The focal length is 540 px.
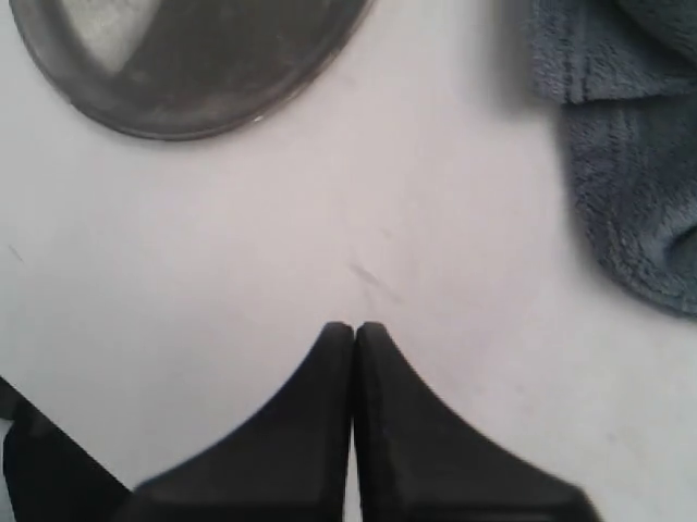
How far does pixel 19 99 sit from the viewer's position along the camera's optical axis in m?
0.351

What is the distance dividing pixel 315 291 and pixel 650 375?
6.04 inches

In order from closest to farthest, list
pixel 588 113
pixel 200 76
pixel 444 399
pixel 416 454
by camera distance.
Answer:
pixel 416 454
pixel 588 113
pixel 444 399
pixel 200 76

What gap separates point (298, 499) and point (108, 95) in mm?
320

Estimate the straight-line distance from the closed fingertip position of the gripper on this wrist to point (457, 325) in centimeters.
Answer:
13.9

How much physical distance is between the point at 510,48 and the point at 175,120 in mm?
178

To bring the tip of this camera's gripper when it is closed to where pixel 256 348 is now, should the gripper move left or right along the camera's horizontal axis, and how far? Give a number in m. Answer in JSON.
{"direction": "left", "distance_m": 0.051}

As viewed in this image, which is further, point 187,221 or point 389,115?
point 187,221

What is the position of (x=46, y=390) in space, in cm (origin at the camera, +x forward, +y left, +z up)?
(34.7, 19.3, -9.7)

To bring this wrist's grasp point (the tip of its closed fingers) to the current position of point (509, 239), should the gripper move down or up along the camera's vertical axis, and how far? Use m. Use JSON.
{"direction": "up", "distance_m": 0.034}

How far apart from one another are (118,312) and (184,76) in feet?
0.475

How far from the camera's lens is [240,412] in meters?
0.294

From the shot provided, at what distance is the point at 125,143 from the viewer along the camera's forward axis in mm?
319

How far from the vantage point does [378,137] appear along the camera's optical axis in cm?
26.2

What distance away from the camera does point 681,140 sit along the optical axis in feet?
0.674

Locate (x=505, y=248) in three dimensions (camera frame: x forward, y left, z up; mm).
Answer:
(241, -71, -4)

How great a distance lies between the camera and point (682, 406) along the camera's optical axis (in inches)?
8.55

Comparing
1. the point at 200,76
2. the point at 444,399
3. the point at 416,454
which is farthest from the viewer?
the point at 200,76

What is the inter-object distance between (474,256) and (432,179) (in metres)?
0.040

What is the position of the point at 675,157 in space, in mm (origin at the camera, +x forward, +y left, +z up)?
(203, -123, 31)

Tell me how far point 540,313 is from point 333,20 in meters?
0.170

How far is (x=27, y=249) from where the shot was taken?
35.1 cm

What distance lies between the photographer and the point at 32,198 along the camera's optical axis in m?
0.348

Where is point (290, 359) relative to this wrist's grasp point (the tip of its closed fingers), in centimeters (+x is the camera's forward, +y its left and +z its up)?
(16.2, 3.2, -2.9)

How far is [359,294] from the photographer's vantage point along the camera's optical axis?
0.267m

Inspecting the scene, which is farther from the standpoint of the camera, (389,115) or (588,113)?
(389,115)

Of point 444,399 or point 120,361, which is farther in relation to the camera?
point 120,361
